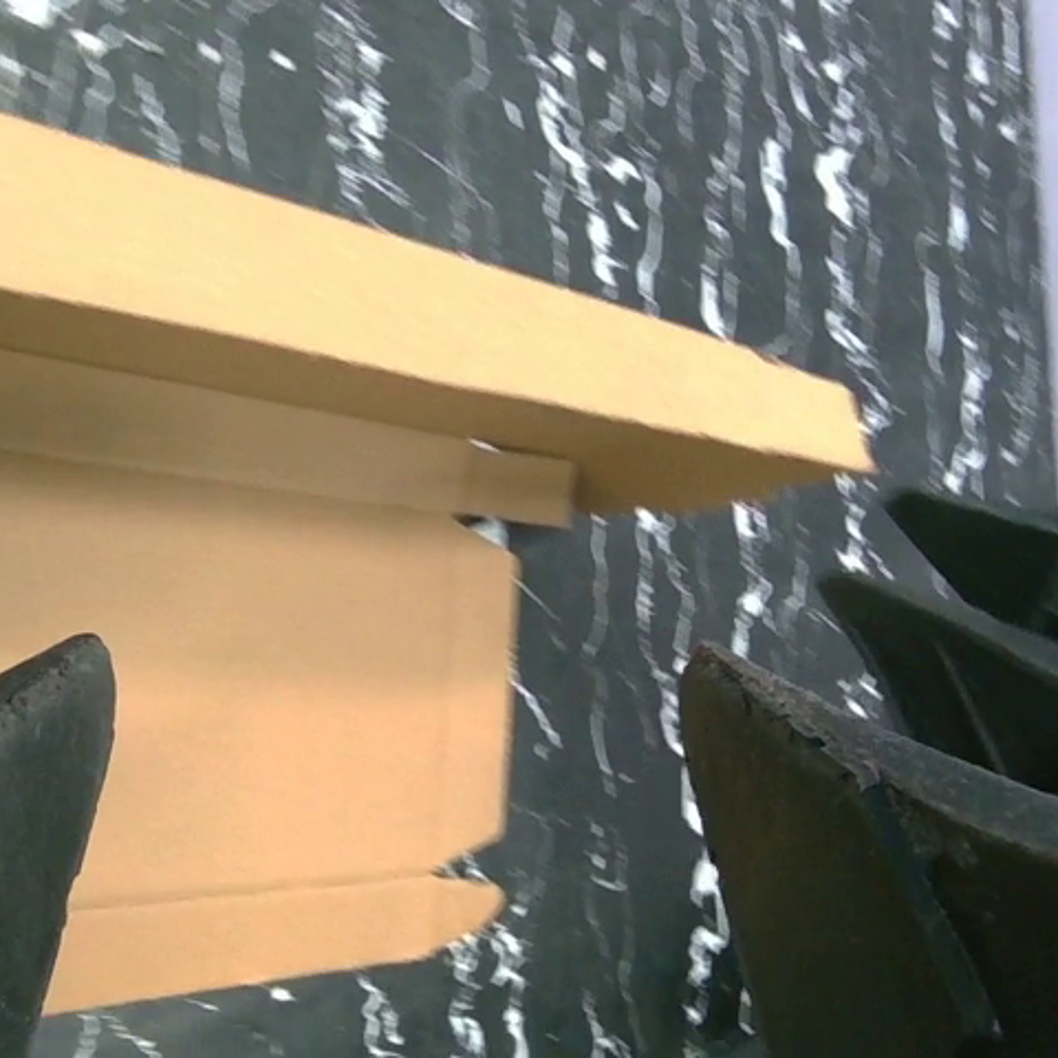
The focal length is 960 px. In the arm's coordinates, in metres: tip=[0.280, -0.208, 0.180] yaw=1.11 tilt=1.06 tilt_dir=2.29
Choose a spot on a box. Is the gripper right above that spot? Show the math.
Box: pixel (155, 598)
Going straight down, the gripper lands at: (88, 623)
Gap right in the picture ≈ 0.021 m
Gap up in the picture ≈ 0.008 m
Picture right, in the arm's axes = (cos(yaw), sin(yaw)) = (cos(1.11), sin(1.11)) = (0.445, 0.896)
Picture up, in the arm's axes = (-sin(yaw), cos(yaw)) = (-0.896, 0.445)
Move = gap right * picture right + gap up * picture up = 0.021 * (0.445, 0.896) + 0.008 * (-0.896, 0.445) = (0.002, 0.022) m
Goal = tip + move = (0.280, -0.208) + (0.002, 0.022) = (0.282, -0.186) m
Length of the move = sqrt(0.002^2 + 0.022^2) = 0.022 m
Lined up (within 0.02 m)? 0.022 >= 0.02, so no
